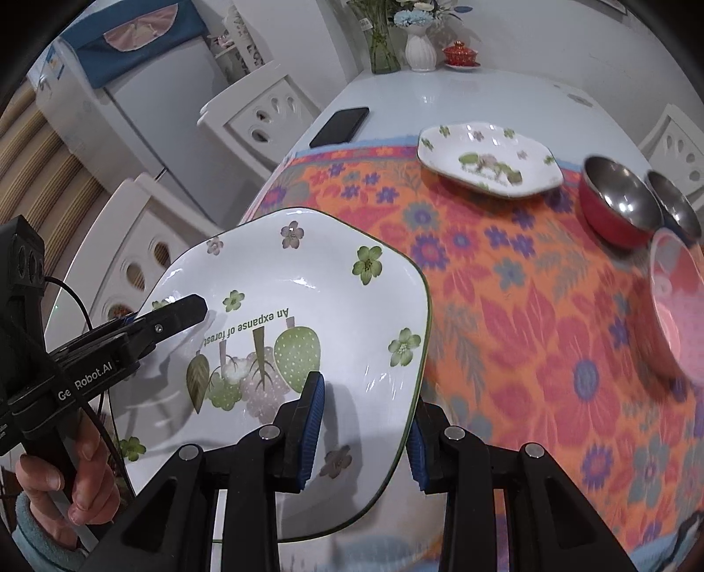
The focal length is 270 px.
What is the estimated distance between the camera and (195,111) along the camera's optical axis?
2.216 ft

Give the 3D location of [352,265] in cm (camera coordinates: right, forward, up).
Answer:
(-0.1, 14.1, 2.4)

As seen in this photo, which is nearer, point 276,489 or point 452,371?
point 276,489

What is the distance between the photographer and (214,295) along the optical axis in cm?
16.9

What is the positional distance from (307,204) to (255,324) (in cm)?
23.3

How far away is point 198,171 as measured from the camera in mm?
805

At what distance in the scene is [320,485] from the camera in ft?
0.33

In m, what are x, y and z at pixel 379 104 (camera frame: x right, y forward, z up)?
(0.054, 0.466, 0.456)

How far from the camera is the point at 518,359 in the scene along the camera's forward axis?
0.624 feet

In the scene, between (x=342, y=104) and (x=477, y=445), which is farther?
(x=342, y=104)

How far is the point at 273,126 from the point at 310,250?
54.9 cm

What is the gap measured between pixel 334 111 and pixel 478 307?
56.2 centimetres

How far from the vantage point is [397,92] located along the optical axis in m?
0.49

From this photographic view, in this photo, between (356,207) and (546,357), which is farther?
(356,207)

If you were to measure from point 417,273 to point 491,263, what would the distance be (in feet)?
0.52

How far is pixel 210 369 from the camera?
6.01 inches

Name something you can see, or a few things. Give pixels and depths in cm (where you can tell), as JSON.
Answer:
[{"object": "smaller matching plate", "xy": [489, 161], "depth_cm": 29.1}, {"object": "pink bowl", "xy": [678, 304]}, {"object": "black phone", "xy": [341, 126], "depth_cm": 43.0}, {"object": "red steel-lined bowl", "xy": [621, 207]}, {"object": "orange flowered cloth", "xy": [528, 335], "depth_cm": 19.5}]

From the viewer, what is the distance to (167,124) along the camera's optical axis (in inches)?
23.58
